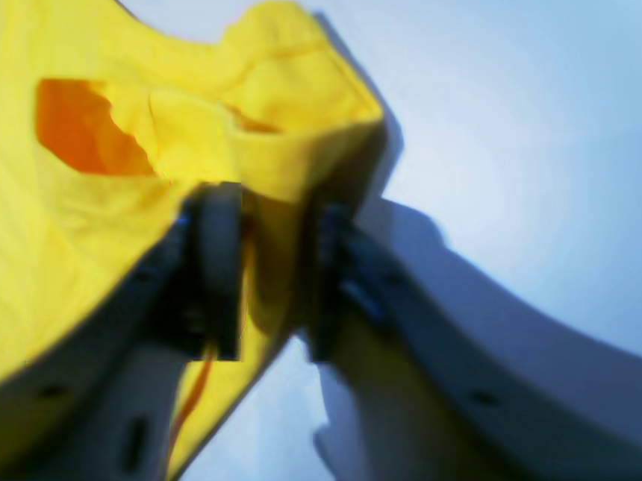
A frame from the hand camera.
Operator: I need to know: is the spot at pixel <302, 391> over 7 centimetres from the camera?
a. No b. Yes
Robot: b. Yes
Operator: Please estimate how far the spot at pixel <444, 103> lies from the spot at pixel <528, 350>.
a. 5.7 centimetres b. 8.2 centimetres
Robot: a. 5.7 centimetres
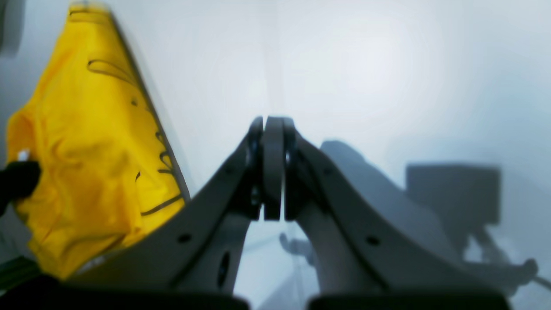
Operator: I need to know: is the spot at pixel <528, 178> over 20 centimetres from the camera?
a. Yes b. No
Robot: b. No
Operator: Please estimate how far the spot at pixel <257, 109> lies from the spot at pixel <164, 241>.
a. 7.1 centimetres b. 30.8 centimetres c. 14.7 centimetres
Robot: c. 14.7 centimetres
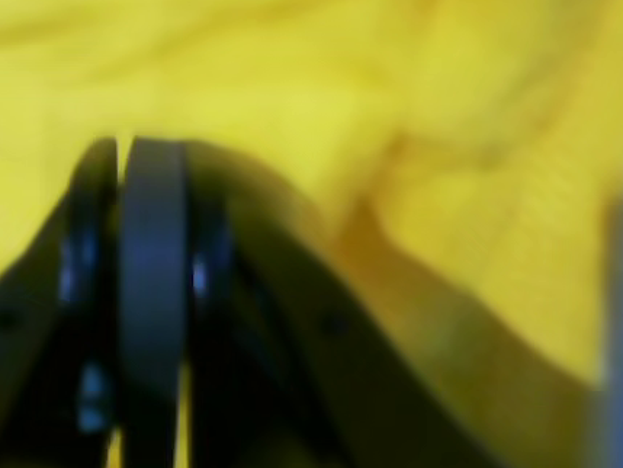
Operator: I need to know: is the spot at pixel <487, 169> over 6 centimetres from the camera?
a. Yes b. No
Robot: a. Yes
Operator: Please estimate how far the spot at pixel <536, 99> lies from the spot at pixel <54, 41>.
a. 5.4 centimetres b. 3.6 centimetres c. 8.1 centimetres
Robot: c. 8.1 centimetres
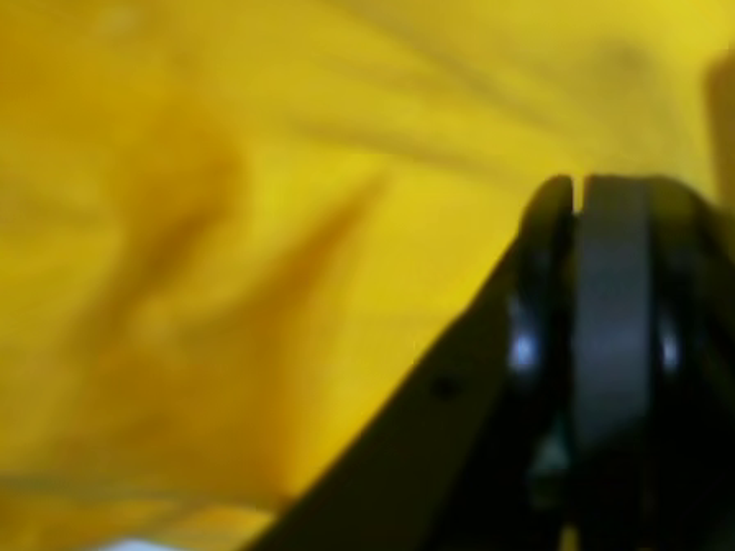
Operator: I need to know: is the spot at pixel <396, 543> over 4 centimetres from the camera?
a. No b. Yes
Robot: b. Yes
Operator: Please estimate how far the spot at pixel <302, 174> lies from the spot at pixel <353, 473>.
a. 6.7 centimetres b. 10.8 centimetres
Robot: b. 10.8 centimetres
